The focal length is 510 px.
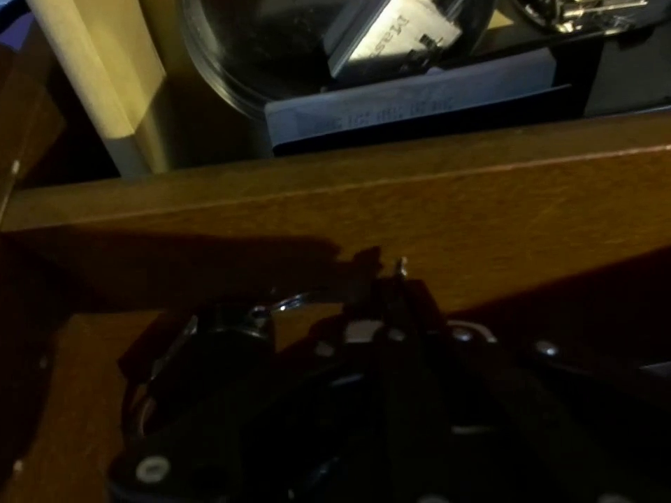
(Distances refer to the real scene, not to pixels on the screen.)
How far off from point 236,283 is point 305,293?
25 millimetres

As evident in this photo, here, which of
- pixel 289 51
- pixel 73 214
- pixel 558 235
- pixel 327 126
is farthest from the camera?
pixel 289 51

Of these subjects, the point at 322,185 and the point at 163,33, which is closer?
the point at 322,185

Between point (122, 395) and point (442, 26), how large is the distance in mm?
206

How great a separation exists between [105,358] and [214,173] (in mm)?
98

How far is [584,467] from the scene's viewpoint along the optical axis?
0.252 feet

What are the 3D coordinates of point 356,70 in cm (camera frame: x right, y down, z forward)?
(0.9, -8.1, 23.1)

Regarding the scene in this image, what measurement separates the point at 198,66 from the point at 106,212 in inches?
3.98

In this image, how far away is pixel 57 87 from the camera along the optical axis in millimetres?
183

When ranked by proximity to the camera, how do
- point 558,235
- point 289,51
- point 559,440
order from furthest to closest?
1. point 289,51
2. point 558,235
3. point 559,440

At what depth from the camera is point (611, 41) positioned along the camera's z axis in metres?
0.254

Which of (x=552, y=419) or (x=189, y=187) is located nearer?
(x=552, y=419)

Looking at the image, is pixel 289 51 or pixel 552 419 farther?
pixel 289 51

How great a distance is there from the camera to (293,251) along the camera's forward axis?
0.163 meters

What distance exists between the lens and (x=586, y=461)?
78mm

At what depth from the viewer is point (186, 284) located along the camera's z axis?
0.171 meters

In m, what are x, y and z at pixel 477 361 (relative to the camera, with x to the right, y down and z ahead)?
(0.031, 0.024, 0.114)

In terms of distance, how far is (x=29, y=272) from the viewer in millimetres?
151

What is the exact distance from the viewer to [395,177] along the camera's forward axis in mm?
144

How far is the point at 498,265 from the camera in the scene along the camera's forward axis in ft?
0.609

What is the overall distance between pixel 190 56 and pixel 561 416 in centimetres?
20.6

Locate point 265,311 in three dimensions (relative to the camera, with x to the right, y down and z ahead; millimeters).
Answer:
(-25, 21, 181)

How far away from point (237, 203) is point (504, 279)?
0.105m
